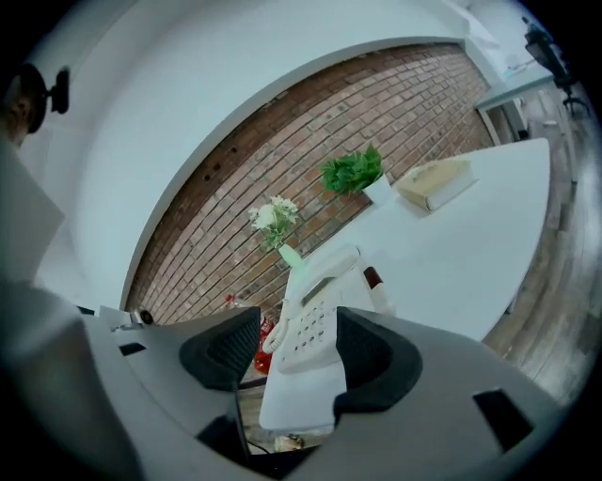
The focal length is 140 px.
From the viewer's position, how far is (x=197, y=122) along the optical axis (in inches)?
16.94

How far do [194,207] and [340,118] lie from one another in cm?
85.7

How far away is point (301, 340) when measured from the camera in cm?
19.3

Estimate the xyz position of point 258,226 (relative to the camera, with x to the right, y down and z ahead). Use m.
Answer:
(-0.146, -0.040, 0.495)

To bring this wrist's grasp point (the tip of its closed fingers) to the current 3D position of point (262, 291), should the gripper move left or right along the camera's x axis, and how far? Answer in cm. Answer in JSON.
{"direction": "left", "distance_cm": 18.8}

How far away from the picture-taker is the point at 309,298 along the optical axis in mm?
261

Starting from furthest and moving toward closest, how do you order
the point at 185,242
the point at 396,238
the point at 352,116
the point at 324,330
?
the point at 185,242
the point at 352,116
the point at 396,238
the point at 324,330

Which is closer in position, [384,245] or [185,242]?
[384,245]

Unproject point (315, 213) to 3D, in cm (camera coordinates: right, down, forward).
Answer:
(7.5, -11.2, 63.8)

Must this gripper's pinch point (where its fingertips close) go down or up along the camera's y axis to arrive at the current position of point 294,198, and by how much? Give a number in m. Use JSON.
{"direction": "up", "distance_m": 0.232}

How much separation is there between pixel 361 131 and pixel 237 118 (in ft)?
1.873

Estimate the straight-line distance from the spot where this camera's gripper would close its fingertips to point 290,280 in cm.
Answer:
48.2

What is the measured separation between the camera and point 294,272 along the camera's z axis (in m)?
0.605

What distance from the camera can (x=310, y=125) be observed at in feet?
1.825

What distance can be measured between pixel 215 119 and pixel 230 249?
60.1 centimetres

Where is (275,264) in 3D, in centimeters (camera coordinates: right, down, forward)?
(-11.9, 13.1, 69.3)

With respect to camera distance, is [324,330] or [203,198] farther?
[203,198]

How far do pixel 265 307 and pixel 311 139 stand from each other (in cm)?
89.9

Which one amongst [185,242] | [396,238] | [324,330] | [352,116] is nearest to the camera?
[324,330]

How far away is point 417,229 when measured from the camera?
0.262m

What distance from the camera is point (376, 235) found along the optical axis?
0.380m

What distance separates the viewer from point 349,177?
485 millimetres

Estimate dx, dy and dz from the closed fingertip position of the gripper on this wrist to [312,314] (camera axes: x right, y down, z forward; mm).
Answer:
(30, 76, 117)

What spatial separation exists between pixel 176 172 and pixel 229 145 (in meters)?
0.281

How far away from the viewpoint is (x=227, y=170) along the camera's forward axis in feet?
1.995

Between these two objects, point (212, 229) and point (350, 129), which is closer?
point (350, 129)
